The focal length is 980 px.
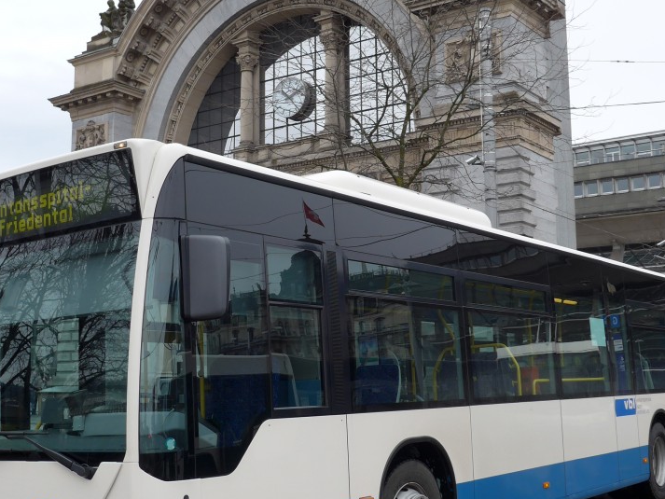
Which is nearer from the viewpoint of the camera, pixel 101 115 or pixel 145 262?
pixel 145 262

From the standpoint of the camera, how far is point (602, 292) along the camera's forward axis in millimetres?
11510

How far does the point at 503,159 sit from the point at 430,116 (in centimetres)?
393

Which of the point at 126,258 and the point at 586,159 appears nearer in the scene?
the point at 126,258

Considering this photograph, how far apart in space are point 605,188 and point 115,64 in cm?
4161

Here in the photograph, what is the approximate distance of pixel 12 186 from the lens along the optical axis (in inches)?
255

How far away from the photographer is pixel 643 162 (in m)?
67.2

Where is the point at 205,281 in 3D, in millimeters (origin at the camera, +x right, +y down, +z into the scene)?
(-708, 177, 5476)

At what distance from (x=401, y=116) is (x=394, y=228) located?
2061cm

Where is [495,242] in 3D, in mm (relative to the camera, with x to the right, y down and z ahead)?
(1548, -62, 9403)

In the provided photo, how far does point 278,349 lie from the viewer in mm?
6426

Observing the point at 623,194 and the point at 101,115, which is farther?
the point at 623,194

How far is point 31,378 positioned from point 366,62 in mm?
23117

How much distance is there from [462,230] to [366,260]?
1686 mm

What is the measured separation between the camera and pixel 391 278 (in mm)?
7747

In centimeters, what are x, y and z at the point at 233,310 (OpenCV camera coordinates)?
(-61, 38, 608)

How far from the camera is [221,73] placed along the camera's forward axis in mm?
37425

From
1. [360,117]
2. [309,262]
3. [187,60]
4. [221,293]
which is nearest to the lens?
[221,293]

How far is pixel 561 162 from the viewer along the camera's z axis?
1200 inches

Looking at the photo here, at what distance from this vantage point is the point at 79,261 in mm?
5952

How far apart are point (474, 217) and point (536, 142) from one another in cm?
1967

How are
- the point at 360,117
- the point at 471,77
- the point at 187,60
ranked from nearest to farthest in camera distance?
the point at 471,77, the point at 360,117, the point at 187,60

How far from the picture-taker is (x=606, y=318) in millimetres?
11495
